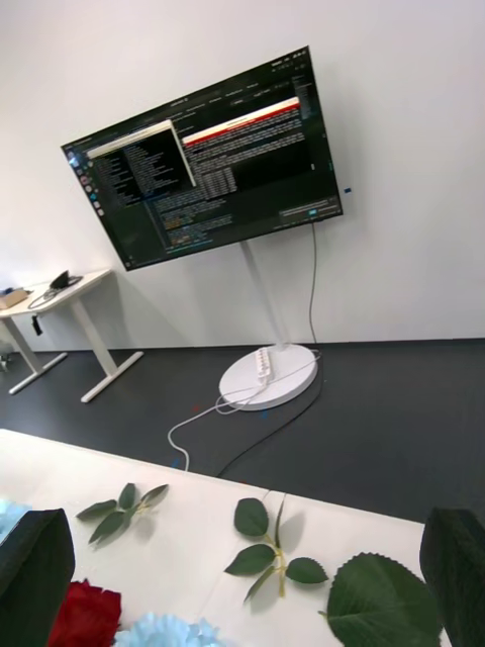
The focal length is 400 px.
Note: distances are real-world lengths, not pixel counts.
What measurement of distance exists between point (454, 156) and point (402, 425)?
107.7cm

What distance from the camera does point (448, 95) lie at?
1.45 m

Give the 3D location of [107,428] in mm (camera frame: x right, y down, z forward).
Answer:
(-768, 610, 2343)

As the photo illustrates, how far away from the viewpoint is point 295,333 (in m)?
2.32

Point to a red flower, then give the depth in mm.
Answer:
(87, 616), 394 mm

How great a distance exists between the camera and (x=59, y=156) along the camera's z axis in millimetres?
2404

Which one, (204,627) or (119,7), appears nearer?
(204,627)

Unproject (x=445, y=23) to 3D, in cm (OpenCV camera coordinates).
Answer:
(71.2, -103.5, 135.1)

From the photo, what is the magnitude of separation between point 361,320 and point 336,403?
0.51 m

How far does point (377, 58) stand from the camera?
58.01 inches

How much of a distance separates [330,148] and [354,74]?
0.28 metres

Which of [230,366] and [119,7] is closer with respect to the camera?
[119,7]

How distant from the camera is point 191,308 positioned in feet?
8.66

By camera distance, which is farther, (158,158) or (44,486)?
(158,158)

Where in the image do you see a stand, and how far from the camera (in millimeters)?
(297, 375), 2028 millimeters

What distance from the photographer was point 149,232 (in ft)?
6.26

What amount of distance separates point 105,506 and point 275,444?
3.979 feet

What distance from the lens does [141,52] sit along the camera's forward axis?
1.83 meters

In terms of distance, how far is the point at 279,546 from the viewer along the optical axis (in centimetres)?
45.0
